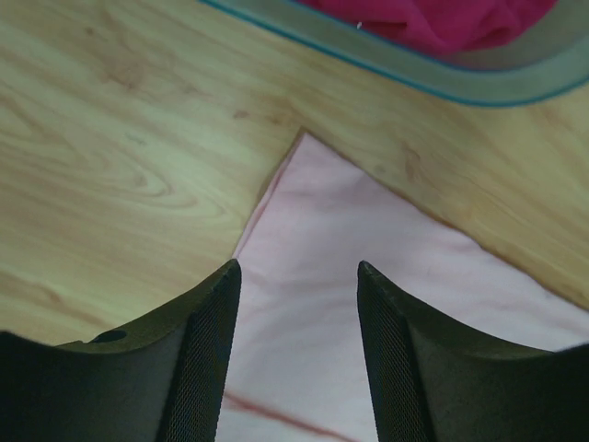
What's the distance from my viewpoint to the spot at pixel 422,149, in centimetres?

23.5 cm.

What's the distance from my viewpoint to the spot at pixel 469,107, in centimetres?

22.7 cm.

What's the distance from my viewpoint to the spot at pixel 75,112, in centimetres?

21.2 cm.

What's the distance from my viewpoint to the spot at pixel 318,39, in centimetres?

20.6 cm.

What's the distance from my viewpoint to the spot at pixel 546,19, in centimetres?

21.0 cm.

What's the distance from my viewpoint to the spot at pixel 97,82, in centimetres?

20.7 cm.

